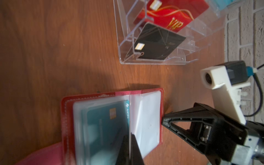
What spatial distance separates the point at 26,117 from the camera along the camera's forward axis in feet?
0.25

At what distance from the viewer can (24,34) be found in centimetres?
7.5

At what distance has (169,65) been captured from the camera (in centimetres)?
20.3

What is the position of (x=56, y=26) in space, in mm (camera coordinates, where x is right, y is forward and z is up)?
(-69, 87, 53)

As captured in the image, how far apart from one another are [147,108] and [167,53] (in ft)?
0.29

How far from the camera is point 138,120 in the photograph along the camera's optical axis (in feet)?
0.43

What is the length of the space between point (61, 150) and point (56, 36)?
0.10 metres

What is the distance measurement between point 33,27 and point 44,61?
0.088 ft

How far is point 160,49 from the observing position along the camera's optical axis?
13.4cm

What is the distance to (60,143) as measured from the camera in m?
0.09

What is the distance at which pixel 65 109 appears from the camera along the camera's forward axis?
0.09m

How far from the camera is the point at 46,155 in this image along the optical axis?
8.0 cm

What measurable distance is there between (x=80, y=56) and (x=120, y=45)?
0.05 m

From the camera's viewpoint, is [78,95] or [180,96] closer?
[78,95]

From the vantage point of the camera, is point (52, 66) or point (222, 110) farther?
point (222, 110)

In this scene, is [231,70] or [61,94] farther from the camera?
[231,70]

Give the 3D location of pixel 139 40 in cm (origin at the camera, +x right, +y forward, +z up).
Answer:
(1.1, 10.5, 4.8)
